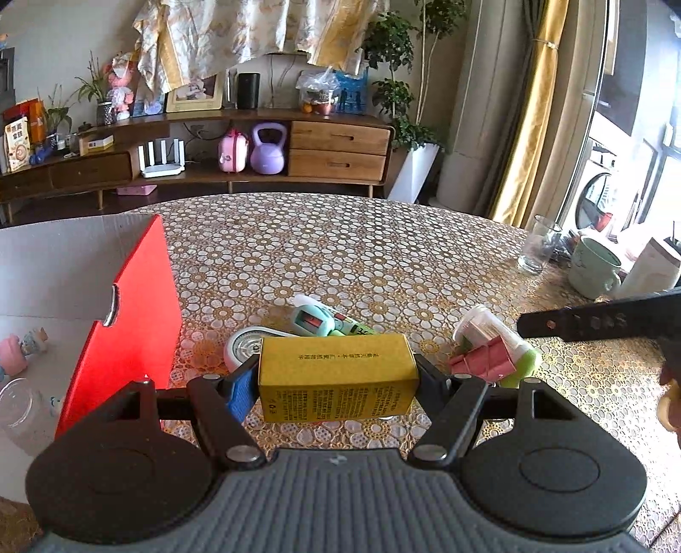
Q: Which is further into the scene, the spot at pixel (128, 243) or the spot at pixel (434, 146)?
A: The spot at pixel (434, 146).
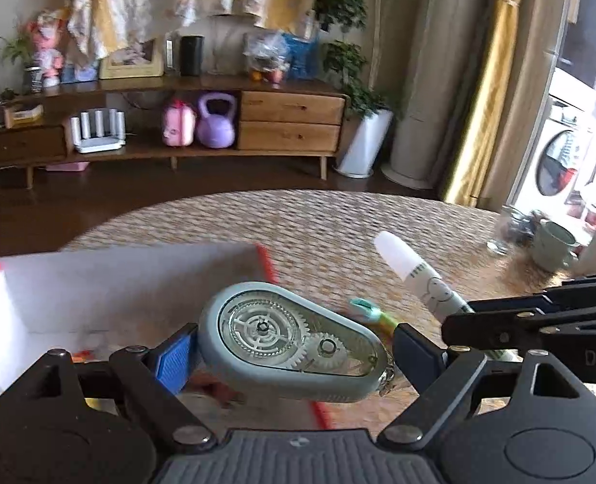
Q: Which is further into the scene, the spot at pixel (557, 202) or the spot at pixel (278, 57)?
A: The spot at pixel (557, 202).
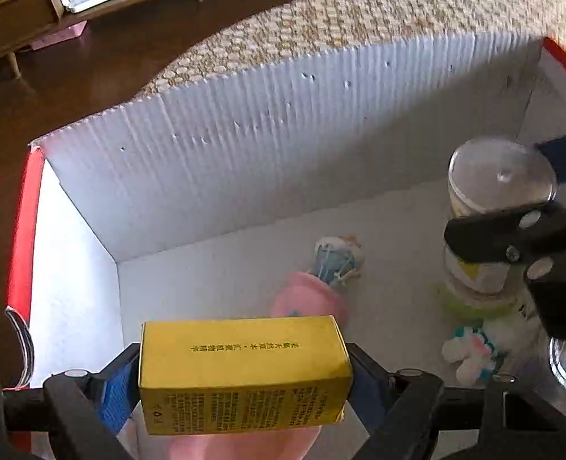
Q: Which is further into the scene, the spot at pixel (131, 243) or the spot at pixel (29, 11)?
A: The spot at pixel (29, 11).
